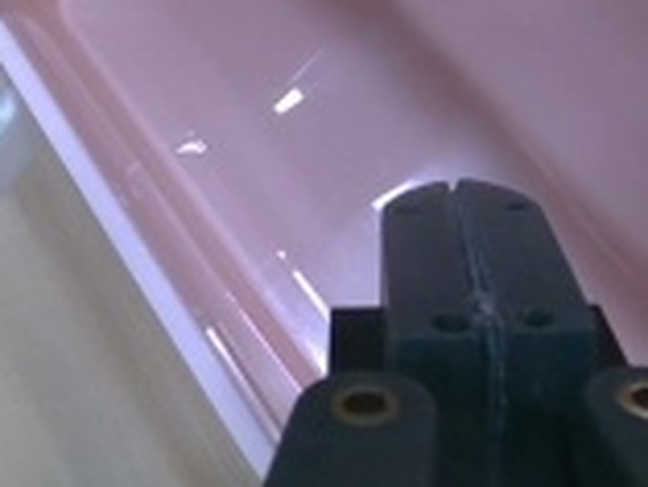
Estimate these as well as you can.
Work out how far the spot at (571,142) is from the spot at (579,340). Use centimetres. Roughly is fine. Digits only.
16
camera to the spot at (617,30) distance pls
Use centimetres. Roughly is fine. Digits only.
24
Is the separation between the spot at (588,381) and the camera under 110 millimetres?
yes
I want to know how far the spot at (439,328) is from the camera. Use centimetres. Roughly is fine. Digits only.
8
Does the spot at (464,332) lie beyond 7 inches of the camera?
no
